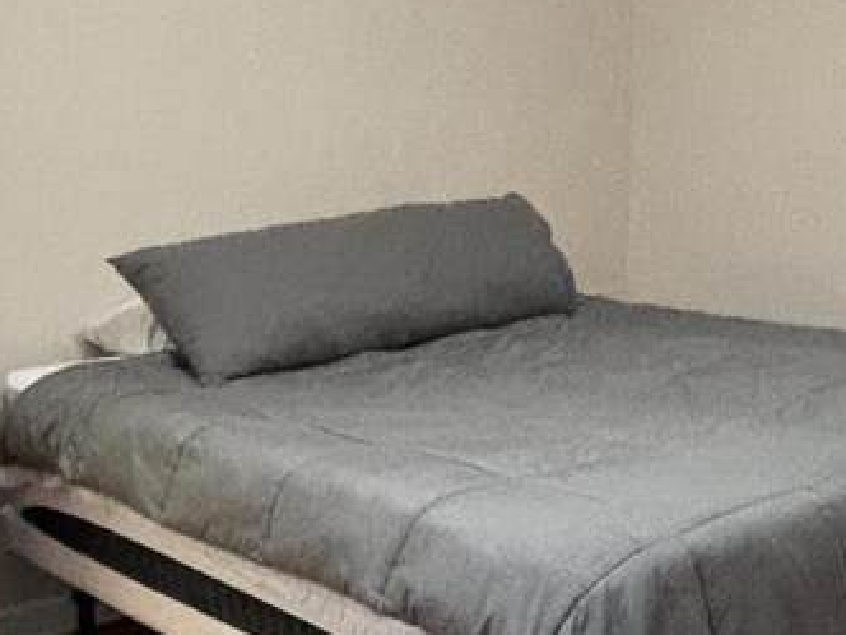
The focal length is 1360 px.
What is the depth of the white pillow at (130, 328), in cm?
322.9
